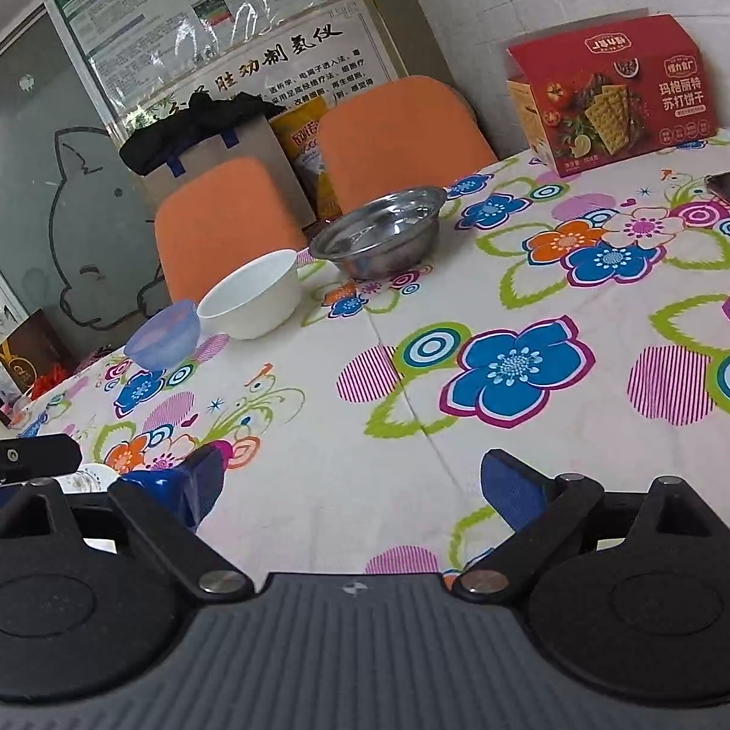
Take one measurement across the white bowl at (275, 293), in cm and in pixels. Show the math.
Physical size ≈ 9.3 cm
Opposite edges: (211, 325), (296, 274)
Size in the image = √((296 - 211)² + (325 - 274)²) = 99 px
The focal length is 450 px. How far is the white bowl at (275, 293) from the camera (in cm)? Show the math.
Distance = focal length · physical size / size in the image = 450 · 9.3 / 99 = 42.3 cm
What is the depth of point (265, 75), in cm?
122.2
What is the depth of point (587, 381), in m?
0.213
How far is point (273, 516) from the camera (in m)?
0.235
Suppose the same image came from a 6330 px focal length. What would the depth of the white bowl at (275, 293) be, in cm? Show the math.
Distance = focal length · physical size / size in the image = 6330 · 9.3 / 99 = 594.6 cm
